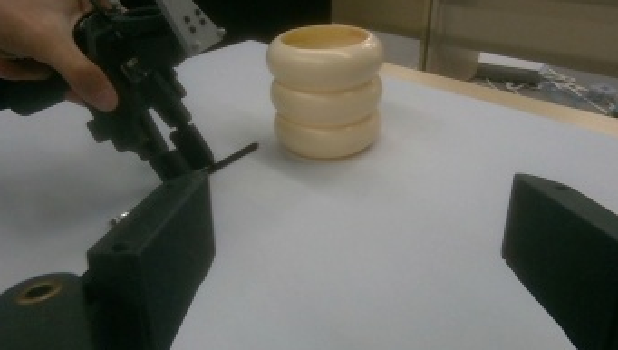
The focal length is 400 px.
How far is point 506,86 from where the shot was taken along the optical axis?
1.979 meters

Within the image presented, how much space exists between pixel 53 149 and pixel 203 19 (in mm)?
241

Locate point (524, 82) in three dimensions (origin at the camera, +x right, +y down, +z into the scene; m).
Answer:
(1.108, -0.475, 1.968)

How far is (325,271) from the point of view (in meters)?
0.252

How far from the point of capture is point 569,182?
1.020ft

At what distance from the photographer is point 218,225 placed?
29.5 centimetres

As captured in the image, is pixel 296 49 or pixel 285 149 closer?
pixel 296 49

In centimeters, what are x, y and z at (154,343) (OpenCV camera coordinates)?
(-2.7, 2.9, 7.0)

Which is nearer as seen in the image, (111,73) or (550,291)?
(550,291)

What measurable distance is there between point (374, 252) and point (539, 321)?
101 millimetres

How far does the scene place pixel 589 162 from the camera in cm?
33.3

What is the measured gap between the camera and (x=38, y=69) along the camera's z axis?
0.902 feet

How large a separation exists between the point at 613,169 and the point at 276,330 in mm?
307

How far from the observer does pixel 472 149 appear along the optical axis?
36.1 cm

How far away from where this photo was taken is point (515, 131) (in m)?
0.384

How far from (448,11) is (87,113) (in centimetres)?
147.2

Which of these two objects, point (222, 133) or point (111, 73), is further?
point (222, 133)
